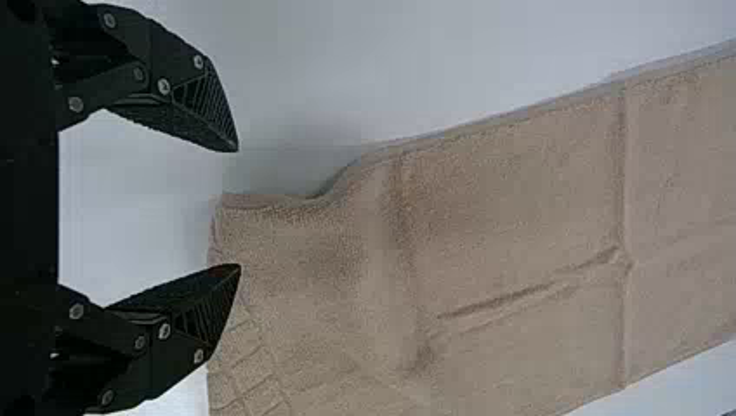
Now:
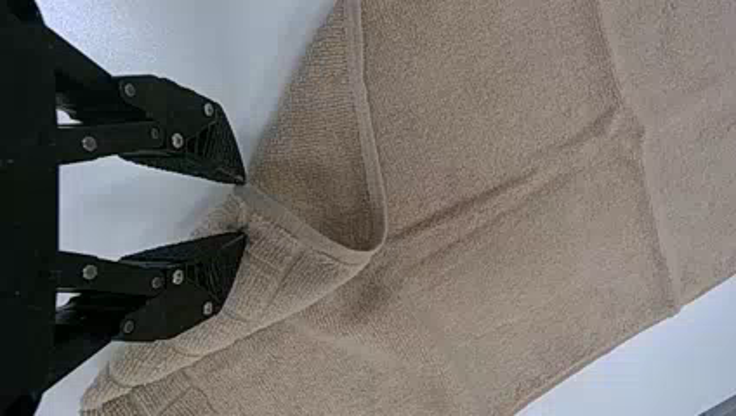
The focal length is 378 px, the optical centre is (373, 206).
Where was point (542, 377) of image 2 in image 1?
out of view
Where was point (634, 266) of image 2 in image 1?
[603, 354]
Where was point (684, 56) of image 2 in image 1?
[673, 219]
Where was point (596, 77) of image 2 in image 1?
[611, 226]
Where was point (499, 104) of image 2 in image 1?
[541, 237]
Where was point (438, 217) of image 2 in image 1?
[480, 306]
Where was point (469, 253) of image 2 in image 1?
[494, 333]
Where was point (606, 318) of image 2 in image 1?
[575, 387]
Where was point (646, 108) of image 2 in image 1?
[639, 250]
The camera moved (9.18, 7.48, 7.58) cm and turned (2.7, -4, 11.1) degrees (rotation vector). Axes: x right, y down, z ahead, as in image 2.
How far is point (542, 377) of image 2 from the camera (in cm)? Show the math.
In image 1: out of view, so can't triangulate
Estimated depth ≈ 29.5 cm
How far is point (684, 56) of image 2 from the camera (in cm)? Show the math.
In image 1: (673, 219)
Lens distortion: small
Without the rotation = (673, 219) rotated by (-2.7, 4, -11.1) degrees = (717, 174)
Disparity in y = 174 - 56 = 118 px
Pixels from centre = 174 - 206 = -32 px
Depth = (focal length * move down - pixels from centre * move ahead) / disparity = (378 * 7.48 - (-32) * 7.58) / 118 = (2827.44 - (-242.56)) / 118 = 3070 / 118 = 26.0 cm
